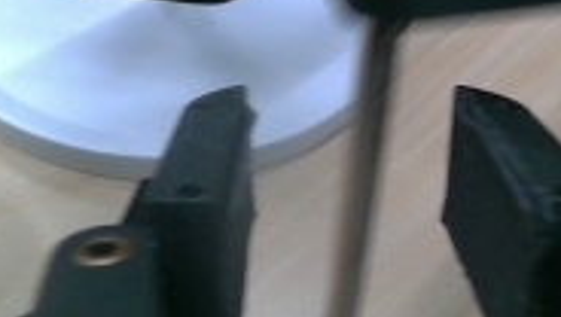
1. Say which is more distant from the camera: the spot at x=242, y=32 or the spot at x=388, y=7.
The spot at x=242, y=32
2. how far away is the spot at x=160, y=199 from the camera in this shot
3.0 in
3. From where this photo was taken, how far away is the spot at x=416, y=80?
11.6 in
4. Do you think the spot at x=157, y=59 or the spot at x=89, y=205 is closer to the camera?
The spot at x=89, y=205
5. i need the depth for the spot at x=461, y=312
8.8 in
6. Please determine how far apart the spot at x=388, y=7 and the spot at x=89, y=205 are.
5.9 in
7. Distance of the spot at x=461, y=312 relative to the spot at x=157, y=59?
5.9 in
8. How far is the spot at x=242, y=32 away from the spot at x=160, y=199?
8.5 in
